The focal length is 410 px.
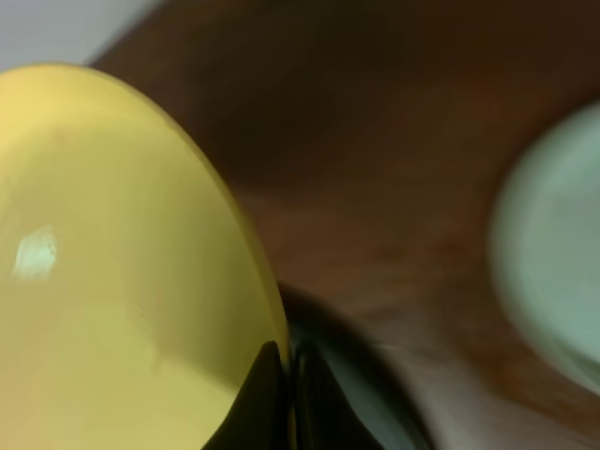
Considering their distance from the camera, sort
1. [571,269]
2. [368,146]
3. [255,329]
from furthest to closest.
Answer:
[368,146] > [571,269] > [255,329]

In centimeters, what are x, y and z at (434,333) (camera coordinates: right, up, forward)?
(9.4, -7.6, 28.9)

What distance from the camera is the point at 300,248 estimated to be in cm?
32.5

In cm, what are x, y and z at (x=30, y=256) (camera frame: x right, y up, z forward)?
(-8.4, -1.0, 12.2)

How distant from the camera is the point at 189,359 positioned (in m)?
0.109

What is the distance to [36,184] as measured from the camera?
0.399ft

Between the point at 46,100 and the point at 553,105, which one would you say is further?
the point at 553,105

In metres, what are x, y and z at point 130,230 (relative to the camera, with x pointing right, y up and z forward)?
(-0.048, -0.002, 0.113)

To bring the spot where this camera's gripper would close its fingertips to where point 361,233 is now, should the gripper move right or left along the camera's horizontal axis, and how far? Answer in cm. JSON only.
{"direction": "right", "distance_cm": 5.1}

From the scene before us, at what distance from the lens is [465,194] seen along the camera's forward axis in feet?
0.936

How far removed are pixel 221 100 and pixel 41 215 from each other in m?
0.258

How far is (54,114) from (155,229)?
4.9 cm

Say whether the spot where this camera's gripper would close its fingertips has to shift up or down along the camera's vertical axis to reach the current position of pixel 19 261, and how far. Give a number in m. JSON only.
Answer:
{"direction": "up", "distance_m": 0.023}

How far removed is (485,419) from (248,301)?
24.6 centimetres

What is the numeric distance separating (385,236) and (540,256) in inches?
3.86

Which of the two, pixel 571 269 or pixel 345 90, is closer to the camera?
pixel 571 269

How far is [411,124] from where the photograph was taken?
0.984ft

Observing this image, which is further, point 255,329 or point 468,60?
point 468,60

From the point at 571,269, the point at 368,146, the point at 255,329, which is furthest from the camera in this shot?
the point at 368,146

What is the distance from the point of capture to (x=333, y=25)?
1.060 ft

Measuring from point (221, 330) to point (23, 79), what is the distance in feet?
0.308

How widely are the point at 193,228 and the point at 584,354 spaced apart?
255mm

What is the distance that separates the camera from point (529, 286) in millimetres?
265

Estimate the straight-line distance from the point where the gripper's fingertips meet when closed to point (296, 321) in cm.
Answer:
22.6

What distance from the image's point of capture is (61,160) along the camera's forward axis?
0.392 ft

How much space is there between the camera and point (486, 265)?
279mm

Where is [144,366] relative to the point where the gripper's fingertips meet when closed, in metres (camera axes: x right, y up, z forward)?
(-0.039, -0.006, 0.018)
